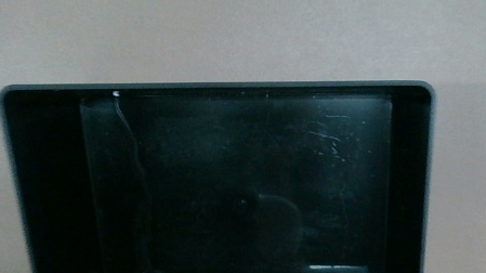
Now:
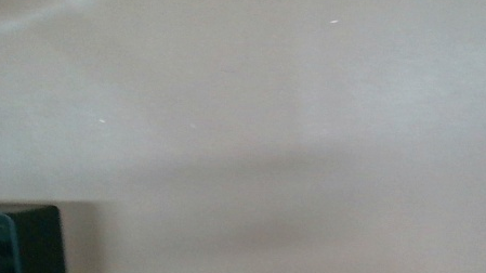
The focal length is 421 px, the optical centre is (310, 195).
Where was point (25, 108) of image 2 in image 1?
out of view
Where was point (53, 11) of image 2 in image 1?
out of view
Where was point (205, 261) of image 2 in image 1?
out of view
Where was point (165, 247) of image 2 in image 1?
out of view
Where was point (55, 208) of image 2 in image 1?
out of view
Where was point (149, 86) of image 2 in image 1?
out of view
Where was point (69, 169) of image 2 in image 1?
out of view
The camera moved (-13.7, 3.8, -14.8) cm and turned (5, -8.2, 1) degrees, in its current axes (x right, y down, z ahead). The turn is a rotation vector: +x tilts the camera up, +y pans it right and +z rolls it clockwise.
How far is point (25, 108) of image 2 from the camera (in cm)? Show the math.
In image 1: out of view, so can't triangulate
Depth by eye: about 61.6 cm
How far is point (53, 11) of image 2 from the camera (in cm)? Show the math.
In image 1: out of view, so can't triangulate
Depth by eye: about 58.6 cm
